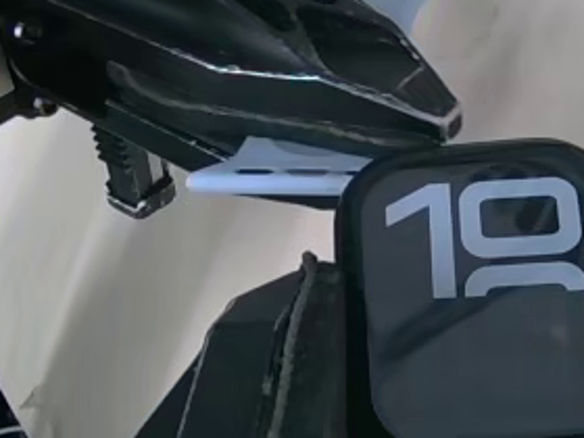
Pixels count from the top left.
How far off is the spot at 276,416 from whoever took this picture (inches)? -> 2.7 inches.
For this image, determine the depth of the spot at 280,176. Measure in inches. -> 4.4 inches.
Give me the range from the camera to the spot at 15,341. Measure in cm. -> 38.6 centimetres.
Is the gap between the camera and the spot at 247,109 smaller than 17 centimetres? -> Yes.
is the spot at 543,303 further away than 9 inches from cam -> No.
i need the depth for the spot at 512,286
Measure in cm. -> 9.3 centimetres.
